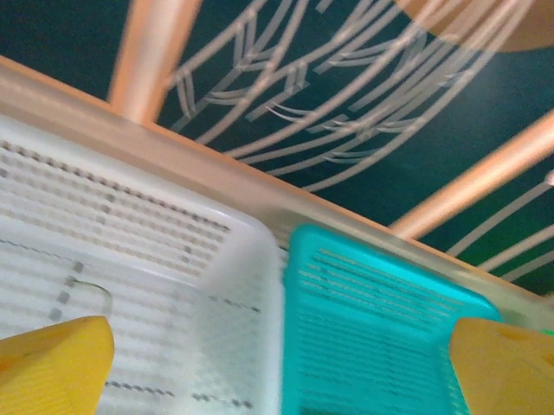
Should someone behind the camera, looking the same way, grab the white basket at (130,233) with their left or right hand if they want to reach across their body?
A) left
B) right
B)
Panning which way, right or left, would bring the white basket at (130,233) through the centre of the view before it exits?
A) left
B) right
A)
